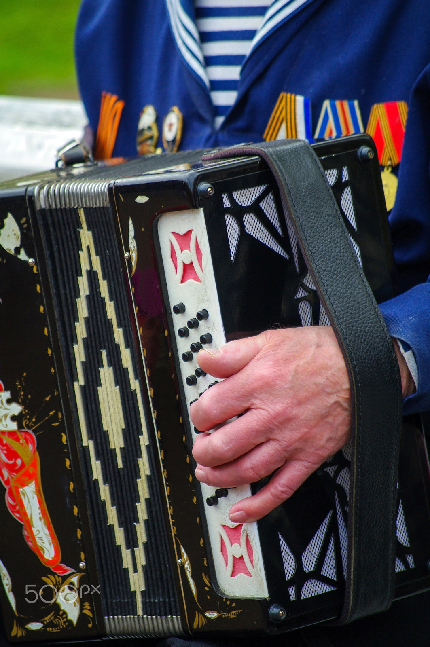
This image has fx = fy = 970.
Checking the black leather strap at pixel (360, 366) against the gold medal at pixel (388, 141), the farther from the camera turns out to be the gold medal.
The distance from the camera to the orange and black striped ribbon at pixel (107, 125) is 88 cm.
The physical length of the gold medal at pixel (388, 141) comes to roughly 8 cm.
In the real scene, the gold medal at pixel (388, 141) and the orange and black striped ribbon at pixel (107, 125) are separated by 30 cm, point to point.
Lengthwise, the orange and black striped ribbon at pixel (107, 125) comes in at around 6 cm.
